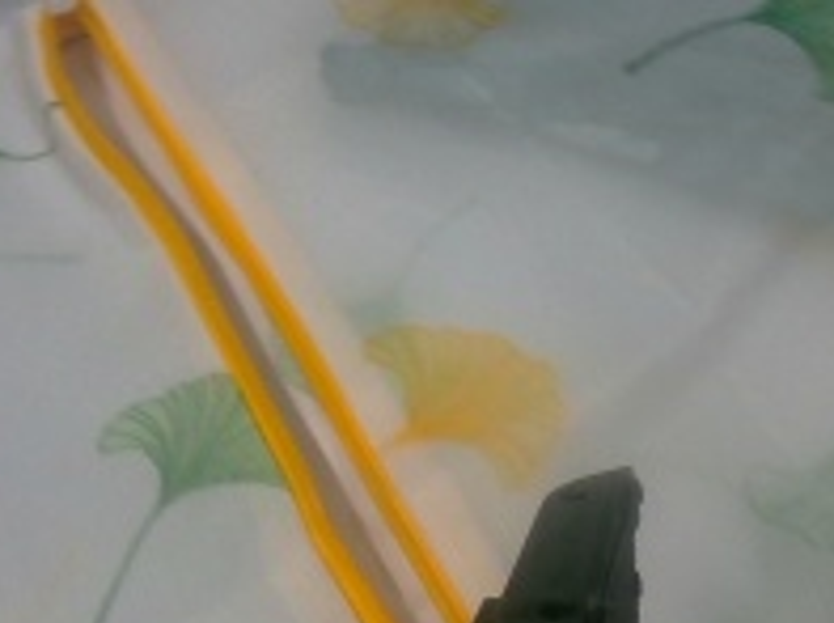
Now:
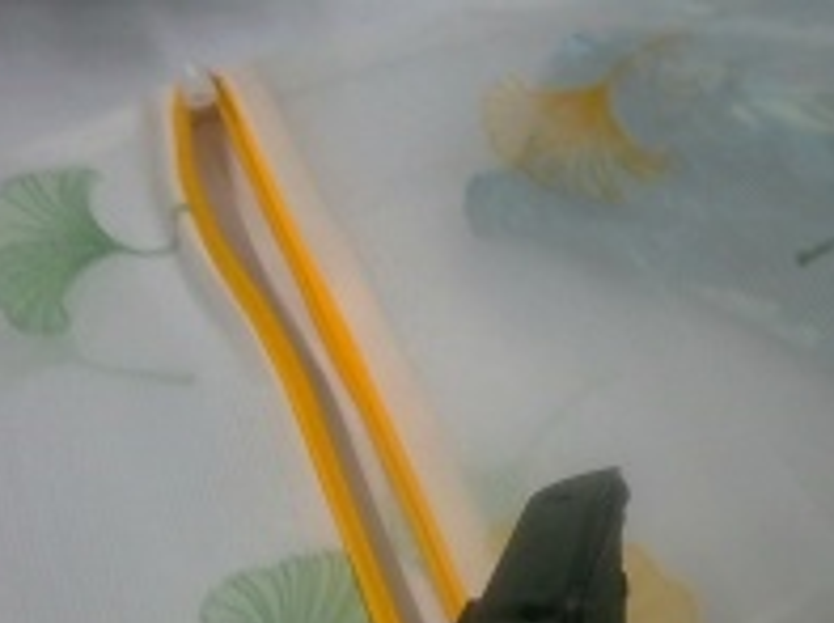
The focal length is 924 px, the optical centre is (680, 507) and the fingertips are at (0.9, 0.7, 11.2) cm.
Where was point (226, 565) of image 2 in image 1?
[119, 401]
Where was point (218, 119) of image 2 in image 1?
[86, 34]
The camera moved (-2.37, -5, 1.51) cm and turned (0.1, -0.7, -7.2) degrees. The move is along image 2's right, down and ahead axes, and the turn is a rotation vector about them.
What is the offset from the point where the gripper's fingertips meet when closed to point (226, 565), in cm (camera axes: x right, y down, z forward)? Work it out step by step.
In image 1: (119, 401)
Lens distortion: small
Without the rotation = (119, 401) rotated by (-0.1, 0.7, 7.2) degrees = (152, 335)
Disparity in y = 335 − 565 = -230 px
Pixels from centre = 335 − 507 = -172 px
Depth = (focal length × move down − pixels from centre × move ahead) ÷ disparity = (924 × (-5) − (-172) × 1.51) ÷ (-230) = (-4620 − (-259.72)) ÷ (-230) = -4360.28 ÷ (-230) = 19.0 cm
Right of the camera = (x − centre x) × depth ÷ focal length = (226 − 680) × 19.0 ÷ 924 = -9.3 cm
Down from the camera = (y − centre y) × depth ÷ focal length = (565 − 507) × 19.0 ÷ 924 = 1.2 cm
From the fingertips = (right, down, depth) − fingertips = (-9.3, 1.2, 19.0) − (0.9, 0.7, 11.2) = (-10.2, 0.5, 7.8) cm
If I closed now, would that point be between the fingertips? no
